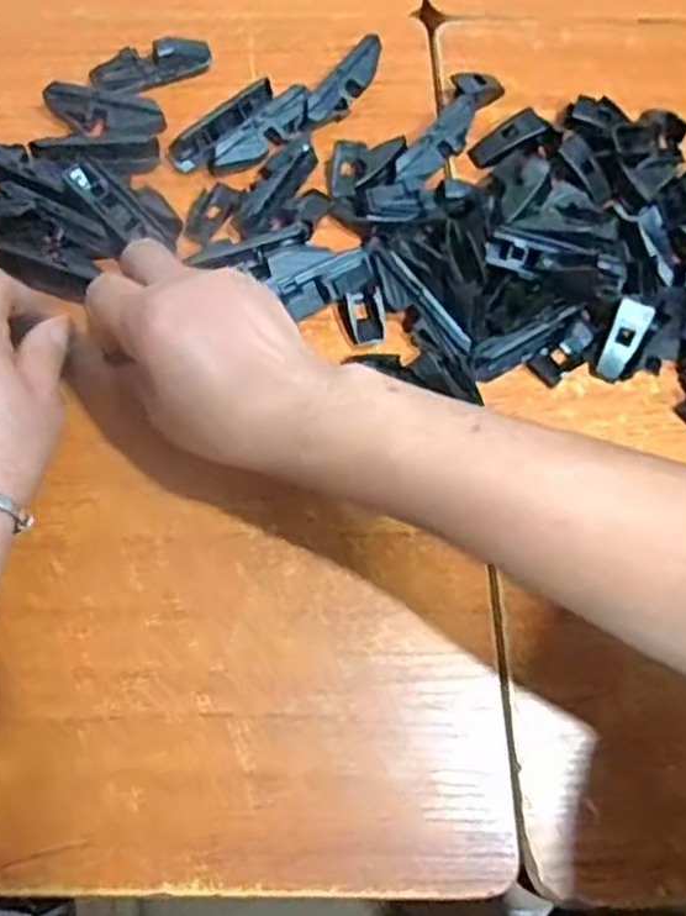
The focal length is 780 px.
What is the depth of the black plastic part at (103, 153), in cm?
45.6
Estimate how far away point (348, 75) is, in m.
0.46
